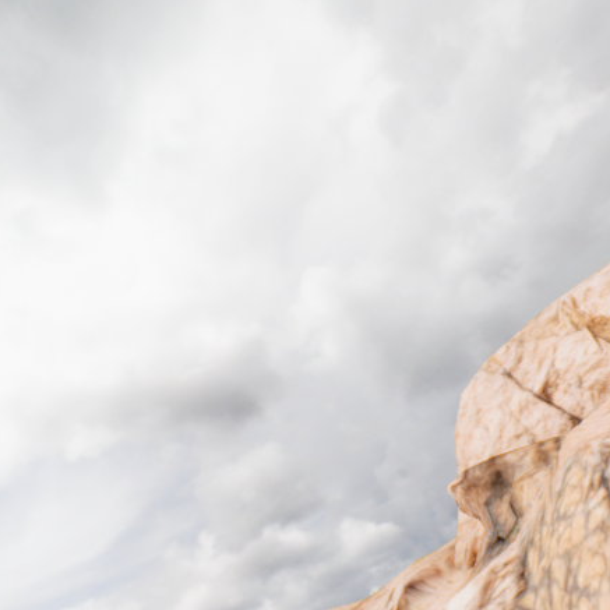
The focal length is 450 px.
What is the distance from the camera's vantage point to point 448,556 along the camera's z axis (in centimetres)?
3680

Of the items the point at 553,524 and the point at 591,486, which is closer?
the point at 591,486

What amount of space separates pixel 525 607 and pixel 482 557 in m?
20.4

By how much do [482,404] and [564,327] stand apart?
382 inches

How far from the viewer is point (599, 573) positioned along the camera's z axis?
1173cm

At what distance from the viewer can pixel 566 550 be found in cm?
1320

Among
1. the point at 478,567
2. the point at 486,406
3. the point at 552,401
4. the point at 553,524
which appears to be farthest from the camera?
the point at 486,406

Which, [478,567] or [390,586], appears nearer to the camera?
[478,567]

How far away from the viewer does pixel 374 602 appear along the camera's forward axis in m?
42.8

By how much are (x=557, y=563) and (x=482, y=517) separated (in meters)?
23.8

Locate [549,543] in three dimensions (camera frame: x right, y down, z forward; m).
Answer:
(7.78, 7.72, 14.40)

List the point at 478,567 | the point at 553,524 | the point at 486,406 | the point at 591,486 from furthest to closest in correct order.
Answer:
the point at 486,406, the point at 478,567, the point at 553,524, the point at 591,486

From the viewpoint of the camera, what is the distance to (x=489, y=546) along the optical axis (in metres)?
31.8

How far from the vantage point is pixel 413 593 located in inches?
1335

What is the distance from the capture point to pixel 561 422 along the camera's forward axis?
3339 centimetres

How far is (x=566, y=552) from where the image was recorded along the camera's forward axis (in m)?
13.2

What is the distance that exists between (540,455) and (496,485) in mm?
4892

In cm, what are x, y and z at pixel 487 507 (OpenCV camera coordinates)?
(1336, 1506, 3292)

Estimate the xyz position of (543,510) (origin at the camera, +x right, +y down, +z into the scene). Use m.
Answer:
(8.34, 7.30, 15.86)

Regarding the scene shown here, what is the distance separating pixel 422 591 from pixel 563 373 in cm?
1990

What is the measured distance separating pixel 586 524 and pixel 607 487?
123 cm

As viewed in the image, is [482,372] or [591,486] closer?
[591,486]

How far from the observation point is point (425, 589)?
3413cm
